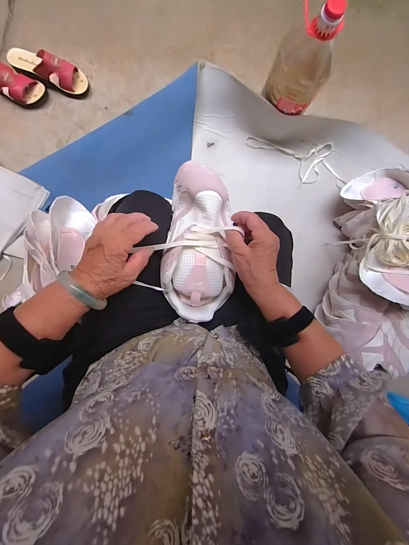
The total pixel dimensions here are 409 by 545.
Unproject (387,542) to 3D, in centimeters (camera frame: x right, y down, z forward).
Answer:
(12.6, 18.7, 16.3)

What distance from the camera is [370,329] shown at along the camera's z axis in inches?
26.23

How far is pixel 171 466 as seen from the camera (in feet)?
0.582

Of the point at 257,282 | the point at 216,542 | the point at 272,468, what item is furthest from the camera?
the point at 257,282

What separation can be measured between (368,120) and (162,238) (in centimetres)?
90.3

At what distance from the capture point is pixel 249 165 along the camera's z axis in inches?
31.16

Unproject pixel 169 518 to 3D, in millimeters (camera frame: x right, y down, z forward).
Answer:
(-23, 161, 155)

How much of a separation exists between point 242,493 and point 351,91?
1.079 m

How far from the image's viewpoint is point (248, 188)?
775mm

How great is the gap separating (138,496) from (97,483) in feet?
0.097

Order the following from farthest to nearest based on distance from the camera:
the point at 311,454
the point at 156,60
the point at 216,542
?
the point at 156,60
the point at 311,454
the point at 216,542

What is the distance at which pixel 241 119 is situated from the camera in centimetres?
75.6

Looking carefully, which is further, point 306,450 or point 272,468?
point 306,450

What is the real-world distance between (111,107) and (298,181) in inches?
26.44

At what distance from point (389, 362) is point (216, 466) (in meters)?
0.747

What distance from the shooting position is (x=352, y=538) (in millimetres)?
168

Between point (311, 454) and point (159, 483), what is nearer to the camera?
point (159, 483)

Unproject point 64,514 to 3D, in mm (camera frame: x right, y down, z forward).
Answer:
(-85, 146, 143)

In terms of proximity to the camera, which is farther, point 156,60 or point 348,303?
point 156,60

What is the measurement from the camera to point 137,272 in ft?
0.976

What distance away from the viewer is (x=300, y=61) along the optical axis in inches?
21.32

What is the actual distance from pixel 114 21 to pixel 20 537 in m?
1.158

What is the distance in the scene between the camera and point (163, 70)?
2.561 ft
